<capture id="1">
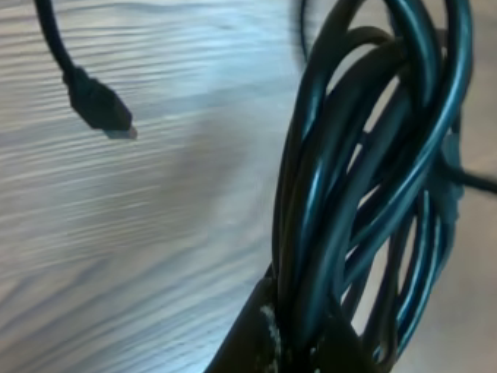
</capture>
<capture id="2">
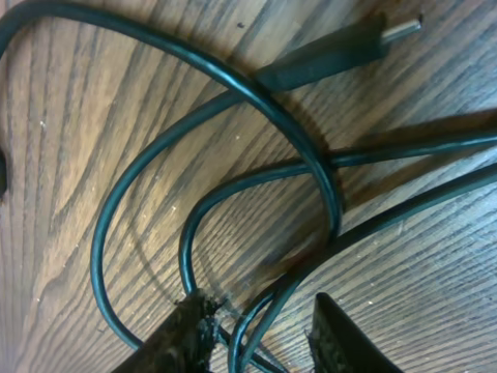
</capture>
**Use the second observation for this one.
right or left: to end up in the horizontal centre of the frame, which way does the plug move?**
Left

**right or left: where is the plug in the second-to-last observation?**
Left

